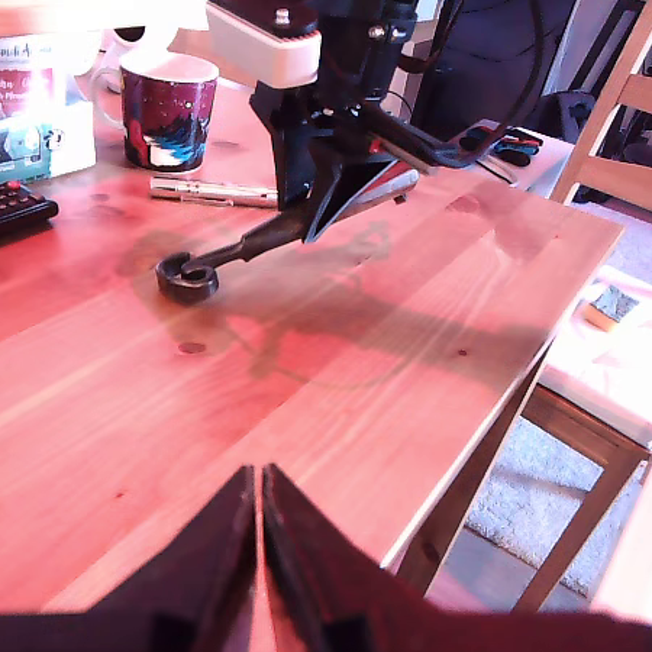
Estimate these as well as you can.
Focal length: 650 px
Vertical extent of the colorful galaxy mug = 8 centimetres
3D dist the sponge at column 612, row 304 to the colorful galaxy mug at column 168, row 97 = 70 centimetres
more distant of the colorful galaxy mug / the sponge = the sponge
